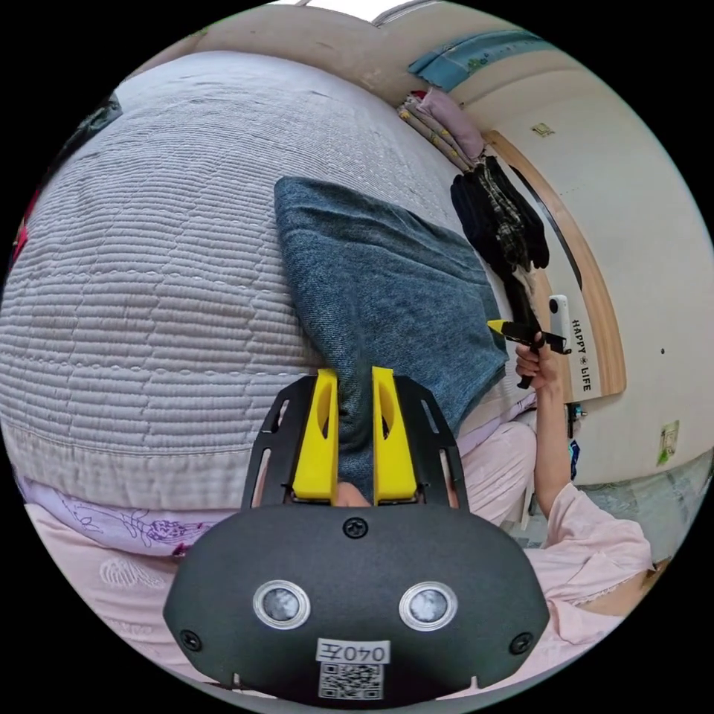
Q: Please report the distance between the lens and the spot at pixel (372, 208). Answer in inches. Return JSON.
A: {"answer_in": 7.7}
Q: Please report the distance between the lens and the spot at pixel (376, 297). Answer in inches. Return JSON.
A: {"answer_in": 7.0}
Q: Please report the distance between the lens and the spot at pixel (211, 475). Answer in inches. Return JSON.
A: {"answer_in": 4.3}
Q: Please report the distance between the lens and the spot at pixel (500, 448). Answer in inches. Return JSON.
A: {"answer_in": 14.1}
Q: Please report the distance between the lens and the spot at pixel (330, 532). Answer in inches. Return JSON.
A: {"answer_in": 1.7}
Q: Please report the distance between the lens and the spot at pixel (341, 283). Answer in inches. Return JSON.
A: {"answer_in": 6.2}
